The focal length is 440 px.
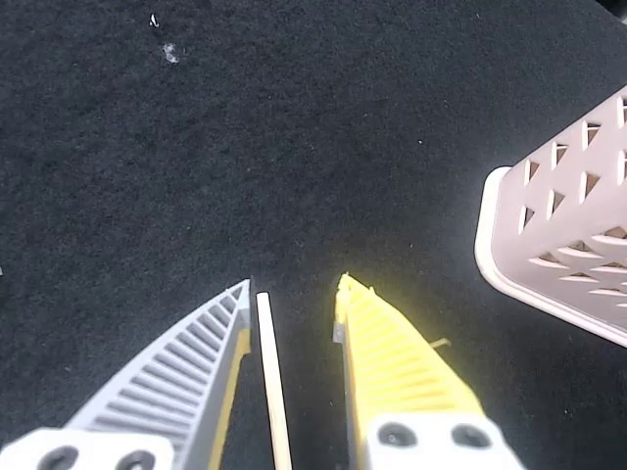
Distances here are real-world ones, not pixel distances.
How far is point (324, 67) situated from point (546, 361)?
18.4 cm

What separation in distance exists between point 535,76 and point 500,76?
2.8cm

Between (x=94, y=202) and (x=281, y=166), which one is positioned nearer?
(x=94, y=202)

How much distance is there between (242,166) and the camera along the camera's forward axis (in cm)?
20.6

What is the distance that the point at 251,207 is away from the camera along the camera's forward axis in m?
0.199

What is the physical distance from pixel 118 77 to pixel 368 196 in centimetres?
13.0

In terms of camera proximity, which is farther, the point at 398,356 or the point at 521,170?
the point at 521,170

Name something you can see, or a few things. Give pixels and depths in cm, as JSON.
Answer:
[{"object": "lone chopstick", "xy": [272, 393], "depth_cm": 16.8}]

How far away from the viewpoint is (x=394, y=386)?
0.095m

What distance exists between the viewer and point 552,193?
190mm

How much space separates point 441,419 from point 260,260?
119 mm

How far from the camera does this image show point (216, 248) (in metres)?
0.187

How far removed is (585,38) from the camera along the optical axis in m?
0.318

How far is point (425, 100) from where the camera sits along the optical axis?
253mm

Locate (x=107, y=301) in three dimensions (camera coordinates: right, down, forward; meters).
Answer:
(-0.073, 0.028, 0.168)

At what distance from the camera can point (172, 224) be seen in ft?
0.611

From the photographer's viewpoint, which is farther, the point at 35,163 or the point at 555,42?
the point at 555,42

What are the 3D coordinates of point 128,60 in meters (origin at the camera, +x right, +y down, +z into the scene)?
(-0.082, -0.079, 0.212)
